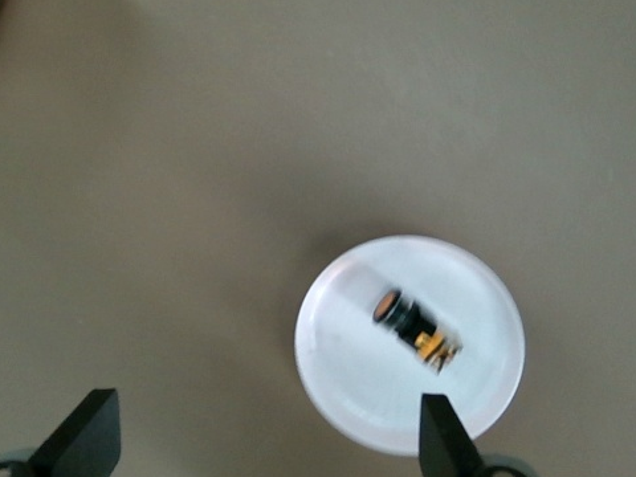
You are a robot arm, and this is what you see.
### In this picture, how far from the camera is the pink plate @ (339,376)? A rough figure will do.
roughly 45 centimetres

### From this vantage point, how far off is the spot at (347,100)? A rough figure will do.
roughly 42 centimetres

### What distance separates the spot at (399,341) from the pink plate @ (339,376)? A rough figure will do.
roughly 6 centimetres

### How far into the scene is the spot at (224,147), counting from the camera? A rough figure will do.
roughly 44 centimetres

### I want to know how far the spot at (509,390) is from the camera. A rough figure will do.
roughly 42 centimetres

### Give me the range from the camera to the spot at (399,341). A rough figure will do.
roughly 44 centimetres

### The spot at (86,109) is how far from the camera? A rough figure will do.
roughly 46 centimetres

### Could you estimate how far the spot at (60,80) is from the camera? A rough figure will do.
roughly 46 centimetres

